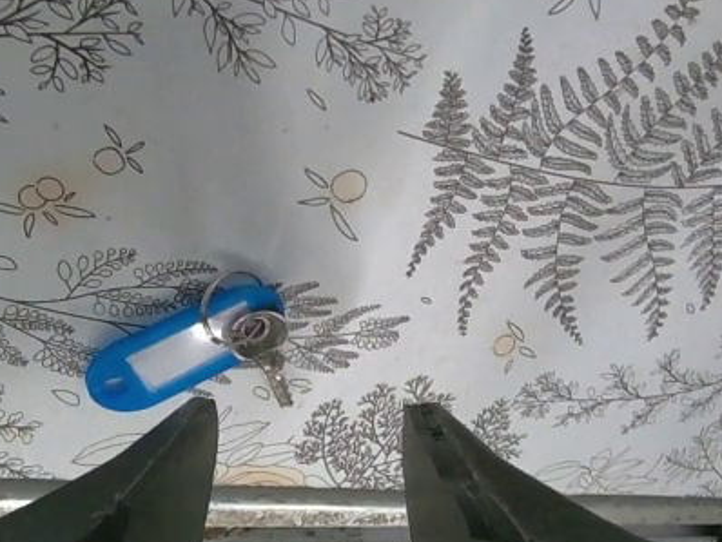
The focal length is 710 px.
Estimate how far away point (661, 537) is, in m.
0.298
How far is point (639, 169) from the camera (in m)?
0.184
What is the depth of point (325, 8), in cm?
13.6
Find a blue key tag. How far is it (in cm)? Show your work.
Position in the image: (144, 368)
Opposite edges: (92, 399), (278, 296)
Size in pixels = sqrt((278 - 92)**2 + (399 - 296)**2) = 213 px
Physical size ~ 4.9 cm
Depth = focal length * physical size / size in pixels = 710 * 4.9 / 213 = 16.3 cm
